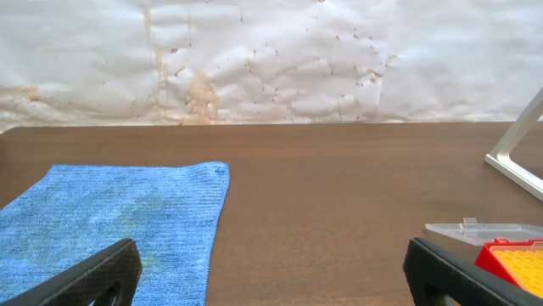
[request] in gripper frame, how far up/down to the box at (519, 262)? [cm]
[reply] down by 10.9
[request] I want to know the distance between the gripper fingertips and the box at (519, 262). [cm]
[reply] 25.8
